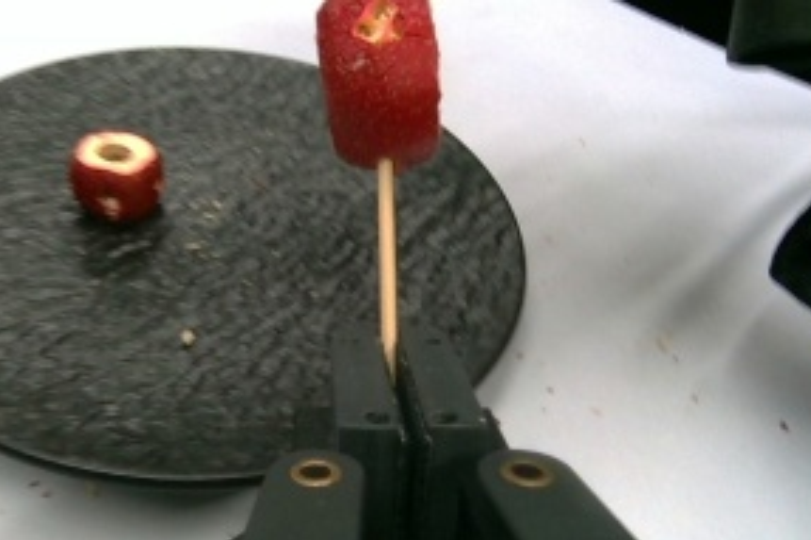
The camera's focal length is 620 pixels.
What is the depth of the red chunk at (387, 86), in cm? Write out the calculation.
True span ≈ 1.8 cm
Edge pixels: (326, 86), (439, 86)
Apparent span = 439 - 326 = 113 px
Depth = focal length · true span / apparent span = 620 · 1.8 / 113 = 9.9 cm
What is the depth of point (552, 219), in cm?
25.9
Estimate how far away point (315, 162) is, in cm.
24.3
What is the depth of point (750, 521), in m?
0.173
